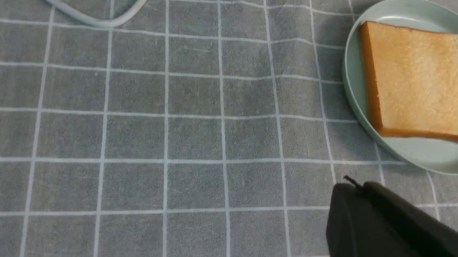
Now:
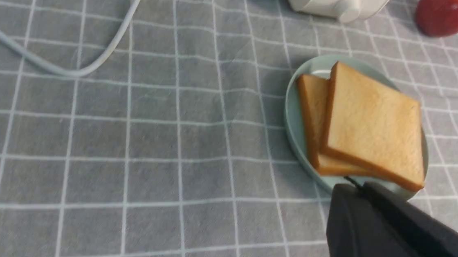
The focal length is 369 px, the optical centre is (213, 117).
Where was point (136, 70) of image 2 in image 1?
[174, 19]
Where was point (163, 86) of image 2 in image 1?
[203, 36]
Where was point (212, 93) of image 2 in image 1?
[258, 44]
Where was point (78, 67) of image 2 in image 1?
[111, 16]
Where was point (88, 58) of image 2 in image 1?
[122, 6]
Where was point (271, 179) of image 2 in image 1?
[325, 139]
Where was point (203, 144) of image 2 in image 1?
[248, 99]
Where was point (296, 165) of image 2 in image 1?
[355, 123]
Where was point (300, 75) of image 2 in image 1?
[364, 22]
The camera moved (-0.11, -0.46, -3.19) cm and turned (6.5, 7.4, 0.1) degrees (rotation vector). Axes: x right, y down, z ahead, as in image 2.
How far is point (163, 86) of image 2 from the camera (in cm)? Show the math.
Same point in image 1: (203, 36)
Lens distortion: small
Without the rotation = (203, 36) rotated by (-6.5, -7.4, -0.1) degrees = (155, 78)
Disparity in x = 155 - 163 = -8 px, too small to triangulate
Depth ≈ 36.8 cm
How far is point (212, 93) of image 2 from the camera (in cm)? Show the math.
Same point in image 1: (258, 44)
Lens distortion: small
Without the rotation = (258, 44) rotated by (-6.5, -7.4, -0.1) degrees = (210, 87)
Disparity in y = 87 - 93 = -6 px, too small to triangulate
Depth ≈ 38.6 cm
